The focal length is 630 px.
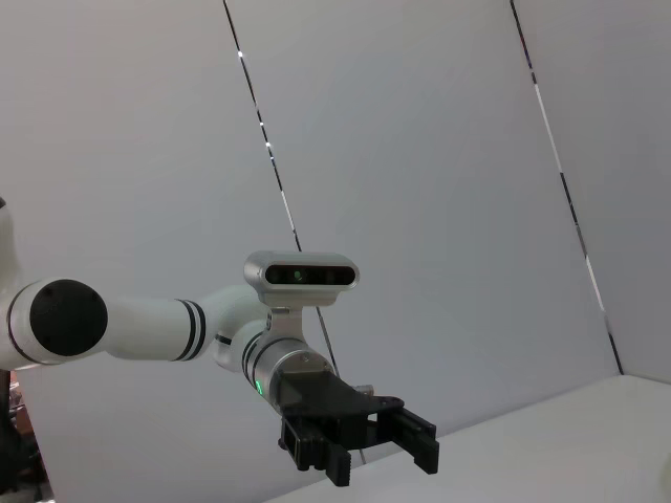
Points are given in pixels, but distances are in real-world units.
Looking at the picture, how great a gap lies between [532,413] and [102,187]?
0.66 meters

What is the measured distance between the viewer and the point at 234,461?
0.87 m

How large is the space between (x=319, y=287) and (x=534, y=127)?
55.5cm

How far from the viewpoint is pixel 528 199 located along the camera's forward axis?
93.2 centimetres

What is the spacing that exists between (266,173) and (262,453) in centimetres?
38.6

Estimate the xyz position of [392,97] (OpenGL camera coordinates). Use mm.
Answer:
(71, 221, -905)

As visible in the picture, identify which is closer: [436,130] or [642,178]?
[642,178]

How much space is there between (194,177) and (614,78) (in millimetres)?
548

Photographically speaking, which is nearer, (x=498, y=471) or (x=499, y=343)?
(x=498, y=471)

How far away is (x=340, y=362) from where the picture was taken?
894mm

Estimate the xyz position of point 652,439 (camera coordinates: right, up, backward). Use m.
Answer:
(0.338, -0.204, -0.699)

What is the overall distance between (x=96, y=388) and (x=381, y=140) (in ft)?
1.68

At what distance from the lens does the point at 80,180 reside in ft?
2.76

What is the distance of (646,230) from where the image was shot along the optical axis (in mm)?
798

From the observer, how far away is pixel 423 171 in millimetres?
910

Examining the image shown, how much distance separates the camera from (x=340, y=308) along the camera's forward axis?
2.931ft

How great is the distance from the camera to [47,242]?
836 millimetres

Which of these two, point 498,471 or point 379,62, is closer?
point 498,471

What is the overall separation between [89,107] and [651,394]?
826 mm

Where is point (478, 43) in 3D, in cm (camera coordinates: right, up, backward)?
(19.6, 30.3, -92.4)

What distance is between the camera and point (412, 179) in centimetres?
90.8
